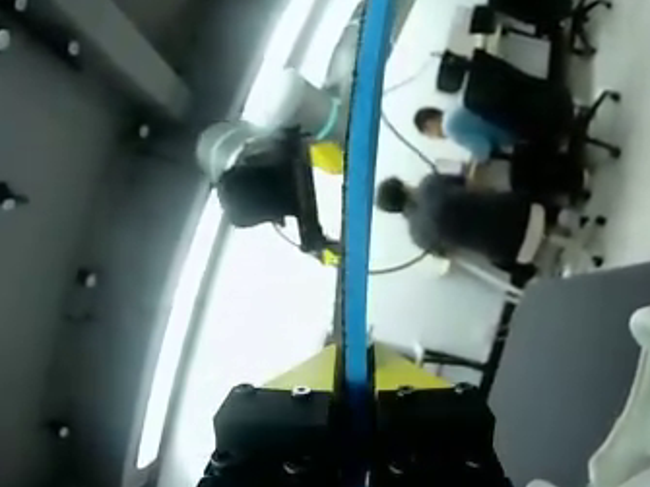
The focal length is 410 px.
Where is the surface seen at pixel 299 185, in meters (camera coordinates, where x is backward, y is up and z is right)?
(-0.431, 0.061, -0.027)

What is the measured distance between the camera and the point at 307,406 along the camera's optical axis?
3.31 inches

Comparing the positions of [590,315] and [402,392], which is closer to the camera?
[402,392]

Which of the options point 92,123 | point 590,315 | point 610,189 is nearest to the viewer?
point 590,315

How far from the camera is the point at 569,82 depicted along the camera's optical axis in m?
2.701

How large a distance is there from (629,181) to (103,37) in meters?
2.992

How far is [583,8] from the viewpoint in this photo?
7.377ft

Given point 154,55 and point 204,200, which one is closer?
point 154,55

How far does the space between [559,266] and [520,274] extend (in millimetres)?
444

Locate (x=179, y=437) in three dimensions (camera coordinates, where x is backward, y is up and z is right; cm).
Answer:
(-333.1, -181.7, -135.6)

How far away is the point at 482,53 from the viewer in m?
1.963

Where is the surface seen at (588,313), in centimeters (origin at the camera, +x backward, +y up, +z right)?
(-48.2, -10.9, 36.3)

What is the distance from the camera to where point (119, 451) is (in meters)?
3.093

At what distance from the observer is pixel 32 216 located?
2251mm

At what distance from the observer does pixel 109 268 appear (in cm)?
318.0

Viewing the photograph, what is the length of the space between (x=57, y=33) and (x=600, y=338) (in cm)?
265.1

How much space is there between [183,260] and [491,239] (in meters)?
2.081

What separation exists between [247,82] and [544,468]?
3243 mm

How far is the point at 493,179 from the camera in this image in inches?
86.79

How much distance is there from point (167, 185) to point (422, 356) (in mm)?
2363

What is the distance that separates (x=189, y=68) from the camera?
3277mm

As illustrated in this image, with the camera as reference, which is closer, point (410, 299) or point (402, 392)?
point (402, 392)

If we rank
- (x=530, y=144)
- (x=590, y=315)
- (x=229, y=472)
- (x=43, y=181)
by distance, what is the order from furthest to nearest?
(x=43, y=181) > (x=530, y=144) > (x=590, y=315) > (x=229, y=472)
